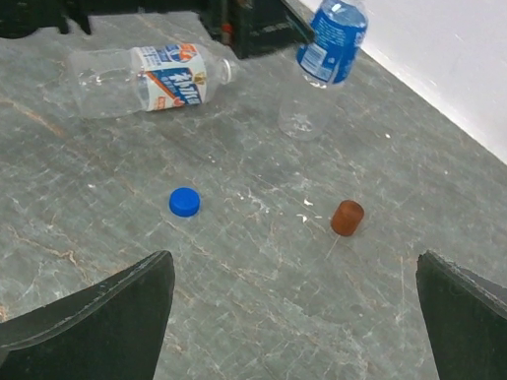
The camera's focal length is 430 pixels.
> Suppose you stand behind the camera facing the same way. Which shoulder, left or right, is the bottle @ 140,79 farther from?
right
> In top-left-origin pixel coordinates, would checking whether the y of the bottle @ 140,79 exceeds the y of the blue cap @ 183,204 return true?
no
